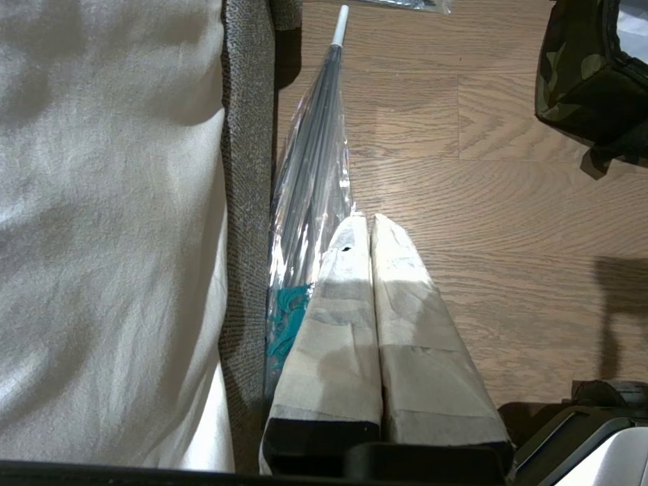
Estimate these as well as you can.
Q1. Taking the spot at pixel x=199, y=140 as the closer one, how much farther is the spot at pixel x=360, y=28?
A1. 16.6in.

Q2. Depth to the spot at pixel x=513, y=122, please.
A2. 25.9in.

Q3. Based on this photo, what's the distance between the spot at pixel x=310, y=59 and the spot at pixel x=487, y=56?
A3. 10.3in.

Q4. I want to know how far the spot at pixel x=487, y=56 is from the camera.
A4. 26.4in.

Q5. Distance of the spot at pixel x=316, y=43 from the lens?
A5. 26.7in.

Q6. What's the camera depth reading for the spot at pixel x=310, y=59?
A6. 26.6in.

